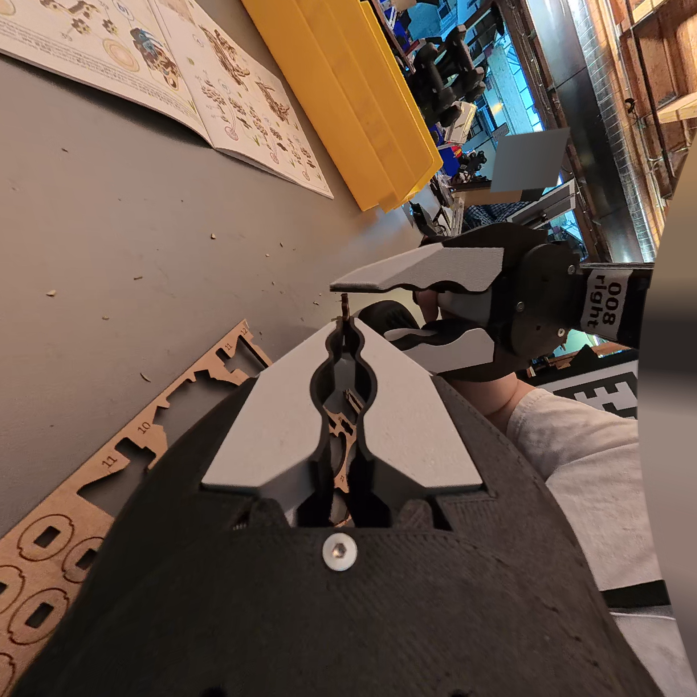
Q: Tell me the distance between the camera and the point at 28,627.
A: 71 mm
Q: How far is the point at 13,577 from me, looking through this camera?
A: 71 mm
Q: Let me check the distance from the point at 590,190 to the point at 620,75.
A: 1473 mm
